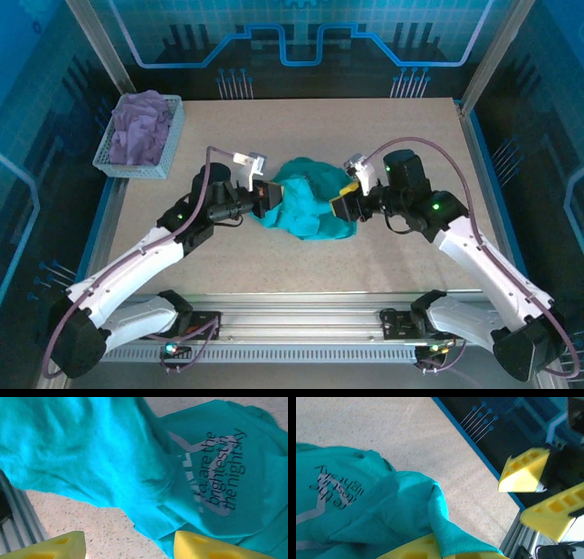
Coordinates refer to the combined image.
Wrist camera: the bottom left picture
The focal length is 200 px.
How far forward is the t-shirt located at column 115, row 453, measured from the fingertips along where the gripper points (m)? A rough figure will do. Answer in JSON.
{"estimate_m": 0.08}
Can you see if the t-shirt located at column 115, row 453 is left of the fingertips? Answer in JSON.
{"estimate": true}
